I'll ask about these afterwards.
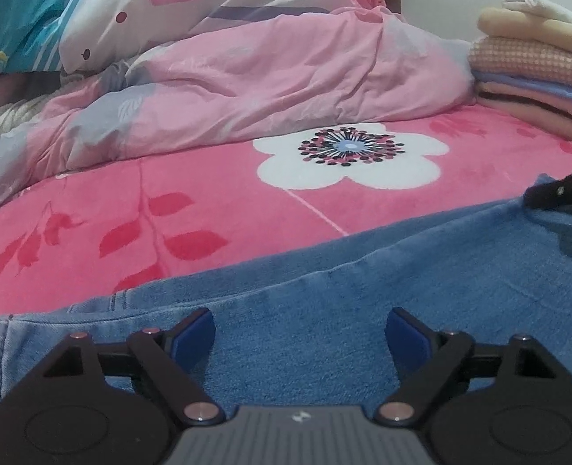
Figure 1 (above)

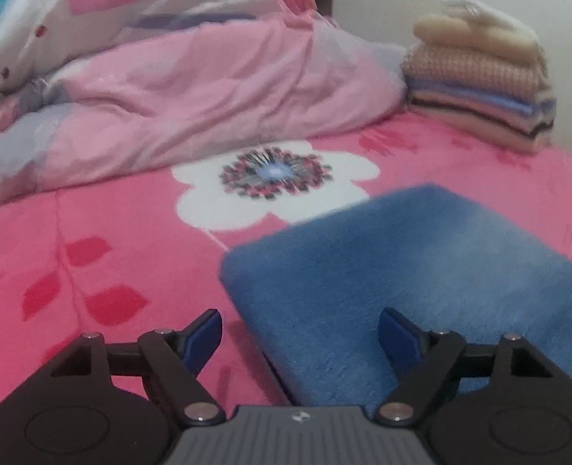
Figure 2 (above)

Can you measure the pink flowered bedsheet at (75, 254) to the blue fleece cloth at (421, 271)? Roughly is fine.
29 centimetres
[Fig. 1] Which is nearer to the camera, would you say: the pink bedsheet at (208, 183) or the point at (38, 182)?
the pink bedsheet at (208, 183)
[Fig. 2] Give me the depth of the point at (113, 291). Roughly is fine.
23 centimetres
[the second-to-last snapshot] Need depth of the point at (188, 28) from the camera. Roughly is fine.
52 centimetres
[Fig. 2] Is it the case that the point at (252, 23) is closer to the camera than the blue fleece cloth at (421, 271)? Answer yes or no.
no
